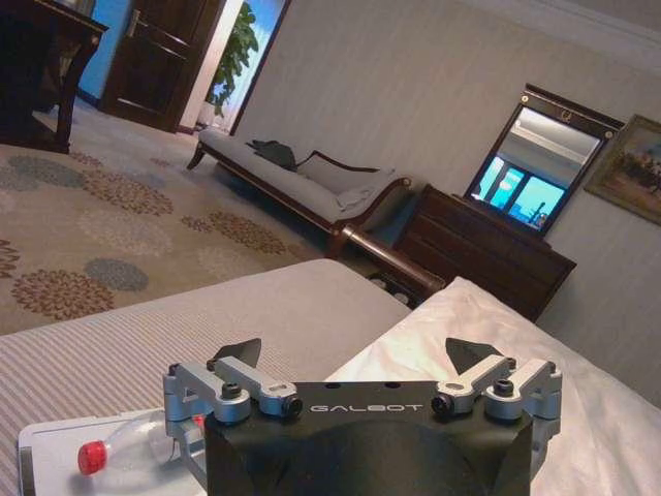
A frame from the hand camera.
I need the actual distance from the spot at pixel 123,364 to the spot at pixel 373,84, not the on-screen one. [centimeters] 339.7
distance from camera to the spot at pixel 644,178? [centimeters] 286.7
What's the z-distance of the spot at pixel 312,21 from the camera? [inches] 145.1
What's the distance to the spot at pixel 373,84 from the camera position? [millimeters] 3531
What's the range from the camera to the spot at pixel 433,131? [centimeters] 338.2
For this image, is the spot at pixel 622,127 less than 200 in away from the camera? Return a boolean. true
